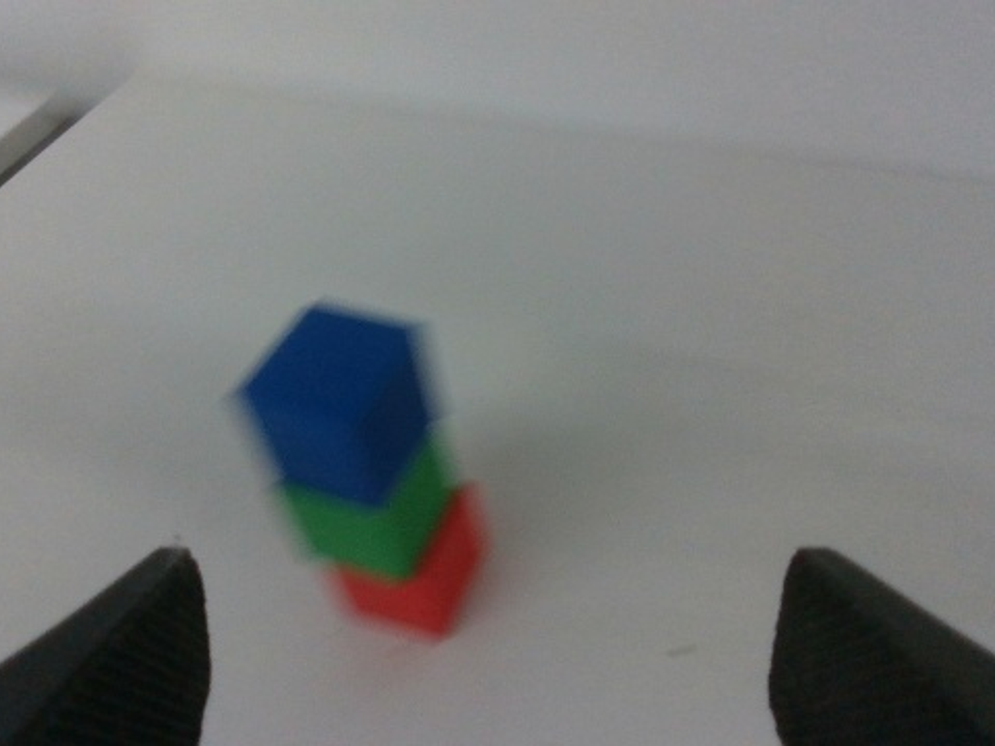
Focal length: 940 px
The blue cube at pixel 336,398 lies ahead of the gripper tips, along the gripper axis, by 20.2 cm.
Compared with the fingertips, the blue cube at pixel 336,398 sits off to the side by 4.3 cm left.
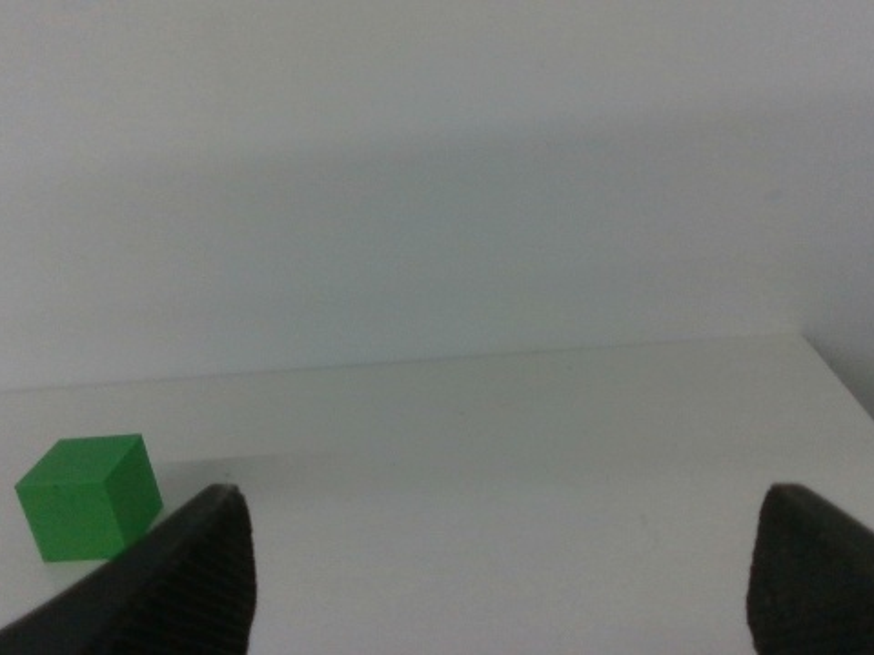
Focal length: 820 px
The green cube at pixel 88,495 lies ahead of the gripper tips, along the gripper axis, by 28.8 cm.
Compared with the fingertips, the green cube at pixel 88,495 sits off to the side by 20.9 cm left.
